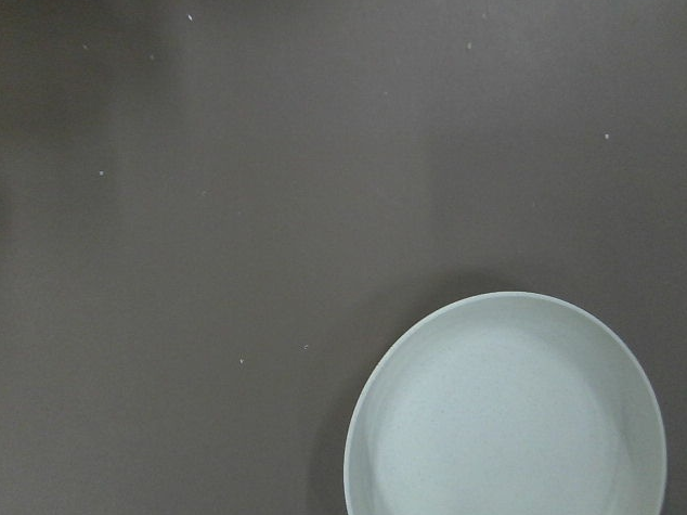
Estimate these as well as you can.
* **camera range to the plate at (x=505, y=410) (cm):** 33.7
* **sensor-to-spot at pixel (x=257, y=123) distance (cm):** 34.4
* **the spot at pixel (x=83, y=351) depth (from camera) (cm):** 32.0
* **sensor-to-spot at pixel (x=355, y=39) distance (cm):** 35.8
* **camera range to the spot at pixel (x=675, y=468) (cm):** 36.4
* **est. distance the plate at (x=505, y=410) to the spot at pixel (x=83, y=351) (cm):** 27.8
